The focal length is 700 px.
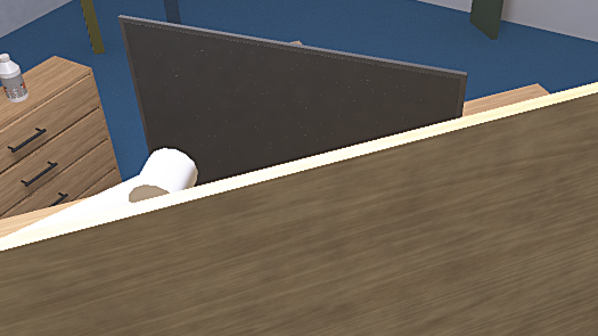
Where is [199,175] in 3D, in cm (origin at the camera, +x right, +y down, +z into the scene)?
(-20.0, 1.6, 142.7)

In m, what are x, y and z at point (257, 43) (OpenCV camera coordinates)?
(-0.068, -0.207, 1.177)

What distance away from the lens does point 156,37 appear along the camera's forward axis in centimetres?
125.0

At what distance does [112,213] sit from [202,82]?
0.54 metres

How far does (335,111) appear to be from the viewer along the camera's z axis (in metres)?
1.20

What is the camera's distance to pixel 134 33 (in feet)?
4.15

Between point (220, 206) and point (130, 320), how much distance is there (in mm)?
192

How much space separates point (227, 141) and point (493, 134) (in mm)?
588

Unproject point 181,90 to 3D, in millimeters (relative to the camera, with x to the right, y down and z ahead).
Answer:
(-216, -142, 1304)

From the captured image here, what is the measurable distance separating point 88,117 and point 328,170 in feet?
6.19

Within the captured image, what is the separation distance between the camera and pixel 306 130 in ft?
4.10

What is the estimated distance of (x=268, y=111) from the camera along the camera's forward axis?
125.6 centimetres

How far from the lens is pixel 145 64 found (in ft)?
4.26

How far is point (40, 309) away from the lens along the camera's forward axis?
2.616 ft

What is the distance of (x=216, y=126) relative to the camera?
132.7cm

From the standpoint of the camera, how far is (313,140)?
4.124 ft
